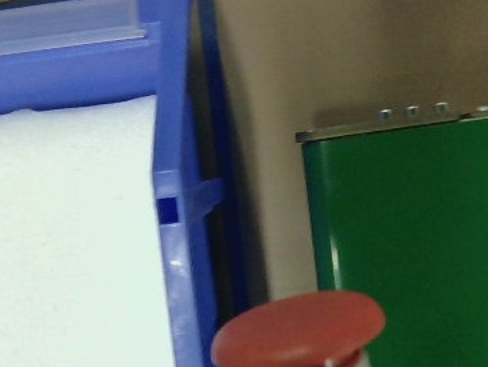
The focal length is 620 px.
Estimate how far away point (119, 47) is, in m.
0.306
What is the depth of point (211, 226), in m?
0.389
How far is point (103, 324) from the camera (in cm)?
36.7
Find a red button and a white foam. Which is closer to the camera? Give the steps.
Red button: pixel (298, 340), depth ≈ 13.0 cm
White foam: pixel (28, 214), depth ≈ 35.7 cm
Compare the depths: 13.0 < 35.7
Closer: red button
